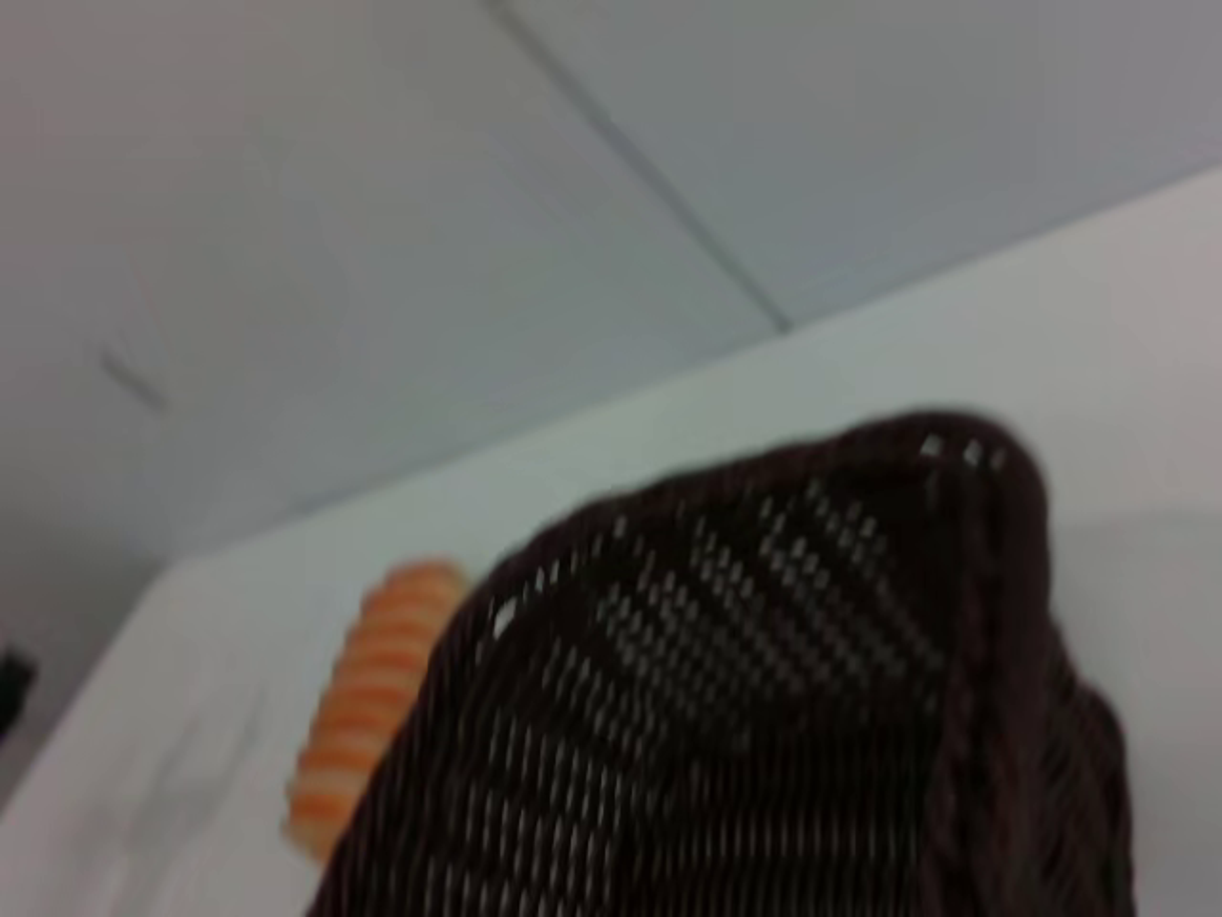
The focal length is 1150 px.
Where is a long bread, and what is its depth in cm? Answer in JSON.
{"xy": [373, 690], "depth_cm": 49.0}
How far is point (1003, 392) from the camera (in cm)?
41.3
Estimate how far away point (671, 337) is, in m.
0.535
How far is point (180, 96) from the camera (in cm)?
48.0
